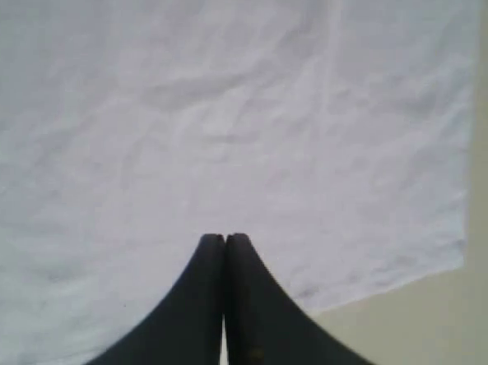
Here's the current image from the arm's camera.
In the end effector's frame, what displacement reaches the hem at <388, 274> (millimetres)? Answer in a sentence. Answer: To touch the hem at <388, 274>, the robot must shift its gripper 129 millimetres right, 125 millimetres down and 157 millimetres forward.
